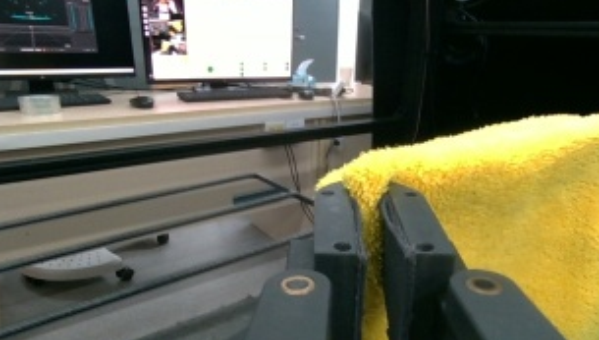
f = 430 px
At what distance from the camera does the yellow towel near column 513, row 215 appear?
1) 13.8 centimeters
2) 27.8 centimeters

1

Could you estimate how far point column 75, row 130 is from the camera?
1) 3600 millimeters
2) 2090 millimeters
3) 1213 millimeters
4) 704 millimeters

3

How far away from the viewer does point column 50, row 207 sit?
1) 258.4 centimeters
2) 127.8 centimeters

2

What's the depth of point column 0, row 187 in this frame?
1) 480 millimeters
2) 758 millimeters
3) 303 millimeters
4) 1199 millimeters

4

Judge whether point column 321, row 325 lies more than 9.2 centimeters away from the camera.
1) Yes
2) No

2

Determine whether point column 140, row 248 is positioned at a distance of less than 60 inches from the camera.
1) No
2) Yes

1

